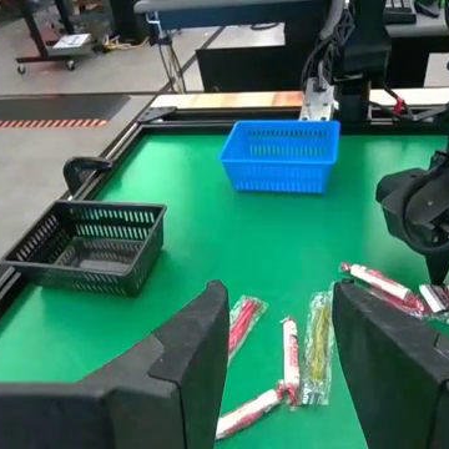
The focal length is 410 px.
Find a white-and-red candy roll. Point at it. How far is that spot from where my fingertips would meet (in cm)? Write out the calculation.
Where the fingertips would meet: pixel (282, 299), depth: about 11.0 cm
White-and-red candy roll: pixel (289, 326), depth: about 37.6 cm
Ahead = object depth - fingertip depth = 37.6 - 11.0 = 26.6 cm
Right of the fingertips: about 3.1 cm
Down from the fingertips: about 7.2 cm
Straight-line distance = sqrt(ahead^2 + right^2 + down^2) = sqrt(26.6^2 + 3.1^2 + 7.2^2) = 27.7 cm
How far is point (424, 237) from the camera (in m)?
0.300
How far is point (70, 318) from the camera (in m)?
0.424
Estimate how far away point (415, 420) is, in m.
0.064
